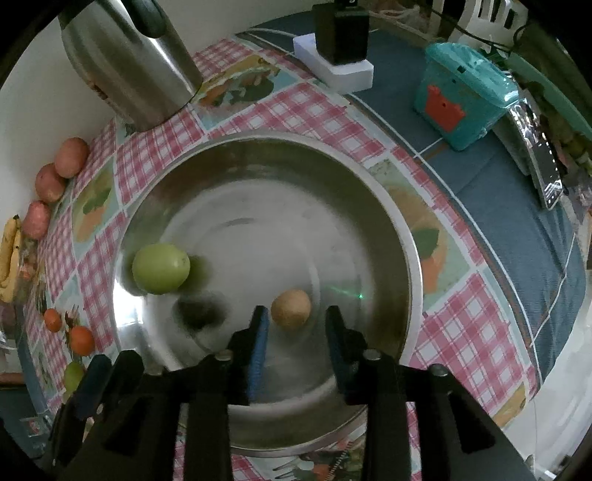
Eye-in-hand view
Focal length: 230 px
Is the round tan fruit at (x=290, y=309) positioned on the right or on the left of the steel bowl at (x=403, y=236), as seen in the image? left
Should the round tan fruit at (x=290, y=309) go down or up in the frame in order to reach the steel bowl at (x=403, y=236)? up
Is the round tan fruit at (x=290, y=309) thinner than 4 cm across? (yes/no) Yes.
